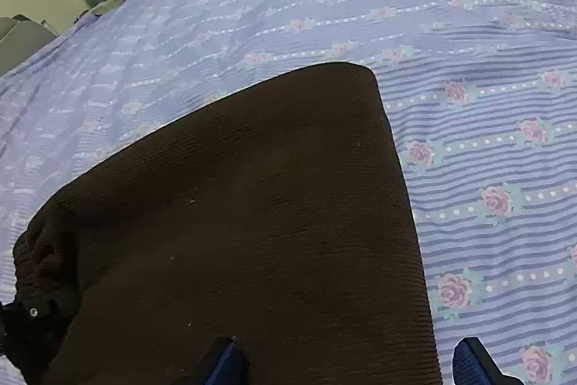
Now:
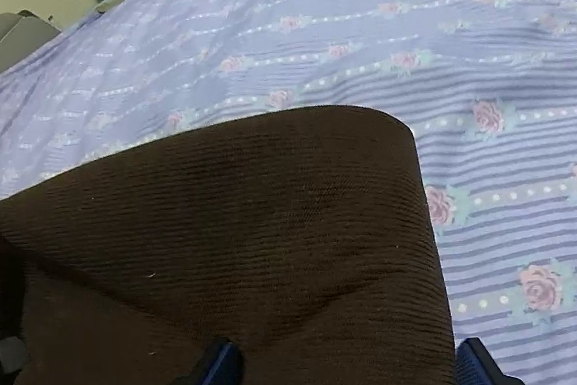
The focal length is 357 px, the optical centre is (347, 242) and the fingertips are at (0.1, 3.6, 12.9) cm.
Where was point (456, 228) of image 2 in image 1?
[435, 166]
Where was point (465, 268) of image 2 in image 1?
[442, 190]
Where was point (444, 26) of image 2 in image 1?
[422, 26]
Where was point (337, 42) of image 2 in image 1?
[339, 40]
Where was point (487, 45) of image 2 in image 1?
[456, 40]
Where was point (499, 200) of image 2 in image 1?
[464, 147]
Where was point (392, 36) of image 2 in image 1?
[382, 35]
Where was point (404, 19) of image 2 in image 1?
[391, 21]
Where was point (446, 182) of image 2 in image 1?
[426, 138]
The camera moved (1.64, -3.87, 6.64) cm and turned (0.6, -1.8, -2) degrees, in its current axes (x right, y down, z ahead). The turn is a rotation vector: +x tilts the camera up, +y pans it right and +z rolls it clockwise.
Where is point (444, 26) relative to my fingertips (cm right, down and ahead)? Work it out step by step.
In image 1: (422, 26)
Lens distortion: too large to triangulate
Depth by eye ≈ 22.3 cm
Right of the camera ≈ 7.2 cm
Down from the camera ≈ -16.1 cm
Offset = (right, down, depth) - fingertips = (7.2, -16.1, 22.3) - (0.1, 3.6, 12.9) = (7.1, -19.7, 9.4) cm
Between the fingers? no
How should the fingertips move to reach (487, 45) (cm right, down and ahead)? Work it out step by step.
In image 1: (456, 40)
Lens distortion: too large to triangulate
Depth by eye ≈ 20.3 cm
Right of the camera ≈ 9.6 cm
Down from the camera ≈ -13.4 cm
Offset = (right, down, depth) - fingertips = (9.6, -13.4, 20.3) - (0.1, 3.6, 12.9) = (9.5, -17.0, 7.4) cm
Between the fingers? no
